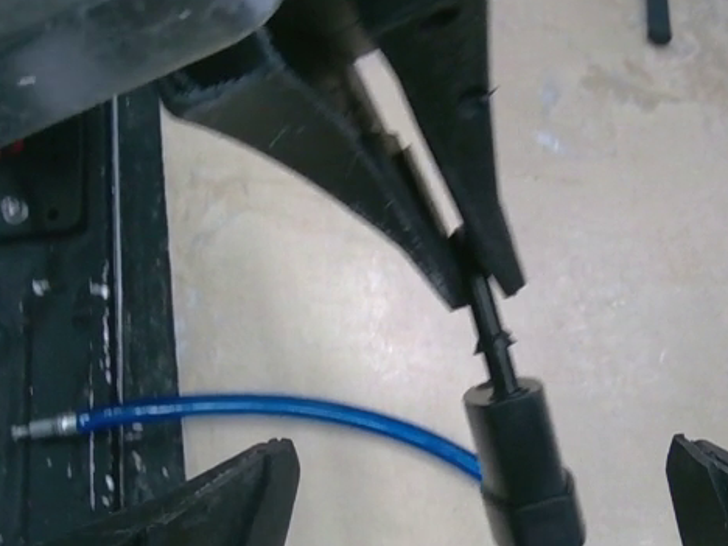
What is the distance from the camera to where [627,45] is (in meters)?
0.488

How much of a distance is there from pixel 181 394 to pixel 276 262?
93 mm

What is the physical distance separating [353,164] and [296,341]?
0.857 ft

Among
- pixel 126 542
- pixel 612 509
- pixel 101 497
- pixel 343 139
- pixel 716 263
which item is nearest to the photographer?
pixel 126 542

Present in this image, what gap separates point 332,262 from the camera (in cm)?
42.3

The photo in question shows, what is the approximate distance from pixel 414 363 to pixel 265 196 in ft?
0.475

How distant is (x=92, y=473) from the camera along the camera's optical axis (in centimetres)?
37.5

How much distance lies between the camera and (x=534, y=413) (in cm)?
18.8

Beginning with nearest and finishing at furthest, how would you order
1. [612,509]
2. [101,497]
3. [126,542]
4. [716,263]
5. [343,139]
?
1. [126,542]
2. [343,139]
3. [612,509]
4. [101,497]
5. [716,263]

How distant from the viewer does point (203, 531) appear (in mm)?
104

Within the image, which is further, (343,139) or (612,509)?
(612,509)

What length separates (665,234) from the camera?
16.46 inches

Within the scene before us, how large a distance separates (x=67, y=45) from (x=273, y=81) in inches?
1.90

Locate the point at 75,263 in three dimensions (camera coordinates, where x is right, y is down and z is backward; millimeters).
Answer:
(-164, -4, -429)

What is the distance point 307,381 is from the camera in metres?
0.392

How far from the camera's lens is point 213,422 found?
0.385 m

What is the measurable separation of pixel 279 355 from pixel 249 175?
0.124 m

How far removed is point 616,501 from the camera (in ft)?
1.144

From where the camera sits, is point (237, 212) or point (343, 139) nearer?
point (343, 139)

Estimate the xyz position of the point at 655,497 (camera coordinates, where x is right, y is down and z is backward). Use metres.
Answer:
(0.161, 0.125, -0.348)

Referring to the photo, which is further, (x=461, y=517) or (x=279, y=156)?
(x=461, y=517)

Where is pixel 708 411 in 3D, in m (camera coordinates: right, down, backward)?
(0.202, 0.082, -0.366)
